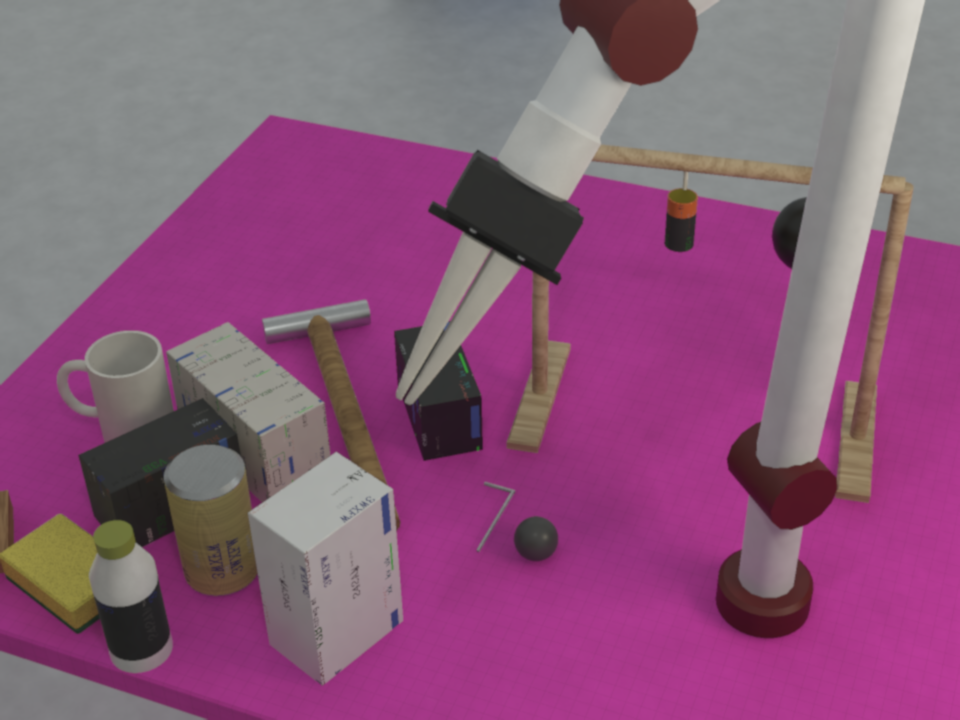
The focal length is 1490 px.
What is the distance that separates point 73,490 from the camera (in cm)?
138.3

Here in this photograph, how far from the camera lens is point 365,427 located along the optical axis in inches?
55.61

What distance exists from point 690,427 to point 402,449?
27.8cm

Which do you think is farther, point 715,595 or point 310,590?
point 715,595

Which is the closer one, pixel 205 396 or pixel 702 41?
pixel 205 396

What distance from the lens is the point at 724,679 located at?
1197mm

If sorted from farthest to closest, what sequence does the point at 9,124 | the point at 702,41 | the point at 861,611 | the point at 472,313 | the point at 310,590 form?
the point at 702,41 → the point at 9,124 → the point at 861,611 → the point at 310,590 → the point at 472,313

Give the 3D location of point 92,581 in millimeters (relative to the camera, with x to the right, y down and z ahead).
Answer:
(-303, 173, 1164)

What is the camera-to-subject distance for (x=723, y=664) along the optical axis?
120.9 cm

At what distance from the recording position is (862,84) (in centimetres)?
93.5

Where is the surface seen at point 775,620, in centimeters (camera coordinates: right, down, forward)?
(24.0, 21.2, 121.0)

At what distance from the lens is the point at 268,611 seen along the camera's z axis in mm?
1202

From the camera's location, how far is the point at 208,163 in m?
3.473

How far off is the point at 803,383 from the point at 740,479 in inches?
4.70

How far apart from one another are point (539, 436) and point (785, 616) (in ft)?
1.018

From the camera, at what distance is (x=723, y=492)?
4.474 feet

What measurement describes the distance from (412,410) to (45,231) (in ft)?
6.814
